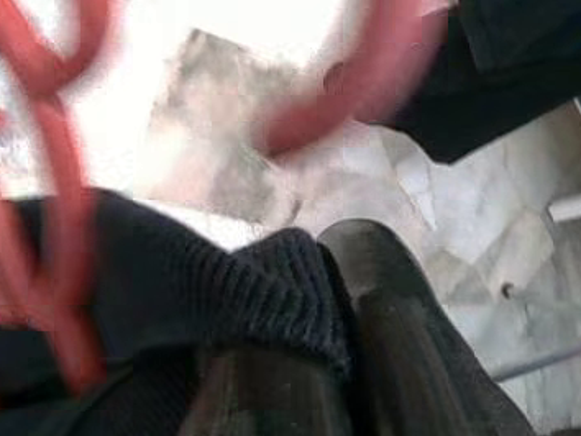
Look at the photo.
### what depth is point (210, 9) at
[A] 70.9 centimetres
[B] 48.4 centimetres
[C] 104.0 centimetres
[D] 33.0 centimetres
[C]

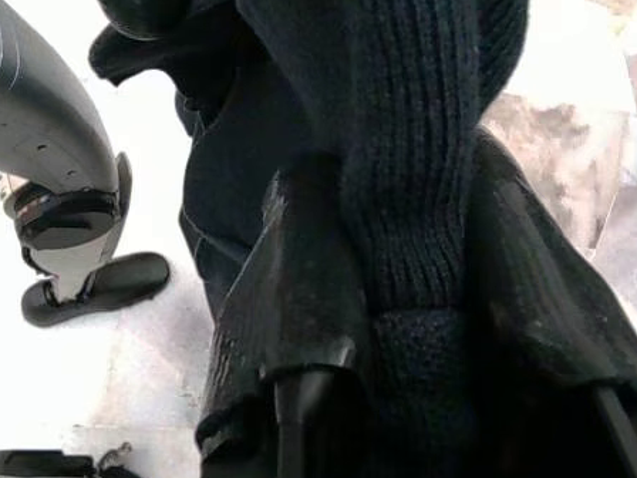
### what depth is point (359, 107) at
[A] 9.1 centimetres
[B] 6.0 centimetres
[B]

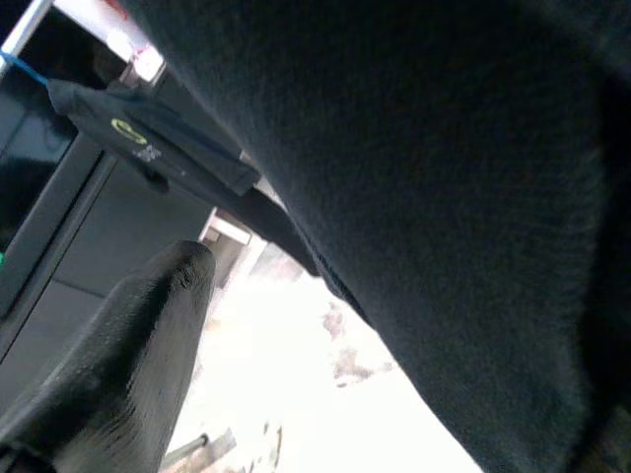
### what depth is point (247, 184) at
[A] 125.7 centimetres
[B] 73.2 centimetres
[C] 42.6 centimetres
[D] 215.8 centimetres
[B]

